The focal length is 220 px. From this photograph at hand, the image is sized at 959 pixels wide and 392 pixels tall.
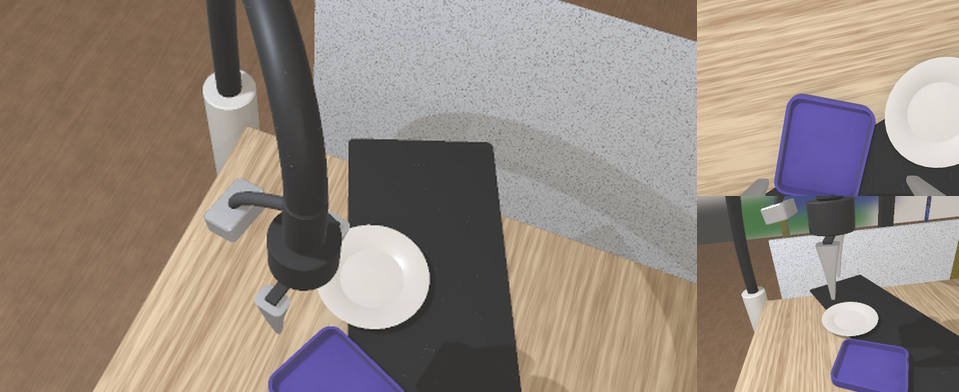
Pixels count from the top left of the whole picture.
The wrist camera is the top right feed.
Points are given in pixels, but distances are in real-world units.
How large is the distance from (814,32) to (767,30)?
68 mm

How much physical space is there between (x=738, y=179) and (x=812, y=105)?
177 millimetres

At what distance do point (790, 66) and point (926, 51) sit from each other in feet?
0.666

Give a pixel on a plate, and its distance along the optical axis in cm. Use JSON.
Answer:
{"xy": [926, 113], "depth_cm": 34.1}

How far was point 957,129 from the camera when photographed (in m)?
0.346

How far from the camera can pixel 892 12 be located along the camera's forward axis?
32.1 centimetres

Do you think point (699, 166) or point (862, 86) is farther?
point (699, 166)

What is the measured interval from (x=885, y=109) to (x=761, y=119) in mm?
190

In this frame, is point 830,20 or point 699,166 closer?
point 830,20

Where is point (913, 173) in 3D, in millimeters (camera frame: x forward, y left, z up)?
(364, -138, -122)

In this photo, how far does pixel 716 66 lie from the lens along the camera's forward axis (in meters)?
0.334

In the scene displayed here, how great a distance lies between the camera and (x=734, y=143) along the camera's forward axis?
35.6 centimetres

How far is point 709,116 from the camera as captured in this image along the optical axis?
0.348 metres

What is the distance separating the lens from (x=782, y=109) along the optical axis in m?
0.346

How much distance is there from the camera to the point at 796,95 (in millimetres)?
332

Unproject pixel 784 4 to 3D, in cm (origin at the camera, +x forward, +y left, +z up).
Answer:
(31.8, 6.2, 13.3)

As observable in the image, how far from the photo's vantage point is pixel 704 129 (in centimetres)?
35.2

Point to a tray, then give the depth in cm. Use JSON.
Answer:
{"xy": [823, 147], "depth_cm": 35.2}

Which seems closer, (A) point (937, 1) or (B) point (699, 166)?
(A) point (937, 1)
